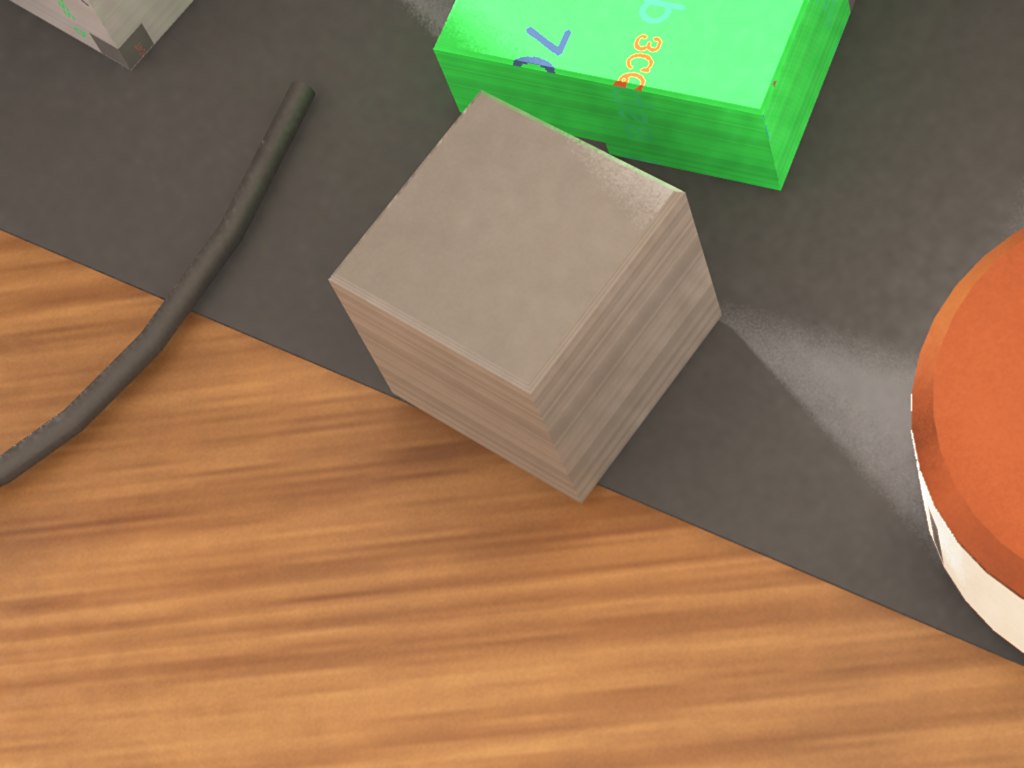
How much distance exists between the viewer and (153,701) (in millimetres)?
458

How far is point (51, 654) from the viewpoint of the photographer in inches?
18.41

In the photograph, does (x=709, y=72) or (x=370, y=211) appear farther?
(x=370, y=211)

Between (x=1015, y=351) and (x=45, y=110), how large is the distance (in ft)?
0.75

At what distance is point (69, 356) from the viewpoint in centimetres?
50.0

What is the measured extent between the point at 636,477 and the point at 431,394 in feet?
0.14

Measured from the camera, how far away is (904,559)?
1.431 feet

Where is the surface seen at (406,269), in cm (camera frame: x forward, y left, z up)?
(43.3, 1.9, 2.1)

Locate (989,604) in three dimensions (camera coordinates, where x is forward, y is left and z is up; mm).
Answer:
(411, -81, -38)

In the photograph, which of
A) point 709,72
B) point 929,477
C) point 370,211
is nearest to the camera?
point 929,477

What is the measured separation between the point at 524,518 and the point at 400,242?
0.197 feet

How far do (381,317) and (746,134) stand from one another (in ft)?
0.27

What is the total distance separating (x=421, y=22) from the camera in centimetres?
51.9

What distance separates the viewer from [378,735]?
444mm

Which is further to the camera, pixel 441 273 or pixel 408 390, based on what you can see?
pixel 408 390

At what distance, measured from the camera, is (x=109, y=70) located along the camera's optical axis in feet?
1.75

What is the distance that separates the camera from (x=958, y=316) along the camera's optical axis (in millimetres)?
417

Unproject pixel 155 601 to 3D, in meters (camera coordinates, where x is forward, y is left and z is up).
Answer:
(0.468, 0.069, -0.042)

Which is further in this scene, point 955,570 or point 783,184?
point 783,184

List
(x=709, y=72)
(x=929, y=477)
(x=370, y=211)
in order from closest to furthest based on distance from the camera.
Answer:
(x=929, y=477)
(x=709, y=72)
(x=370, y=211)

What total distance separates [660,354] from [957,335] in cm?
6.1

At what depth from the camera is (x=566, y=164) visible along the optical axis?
436 mm

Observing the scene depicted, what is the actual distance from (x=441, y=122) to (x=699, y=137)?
6.2 cm
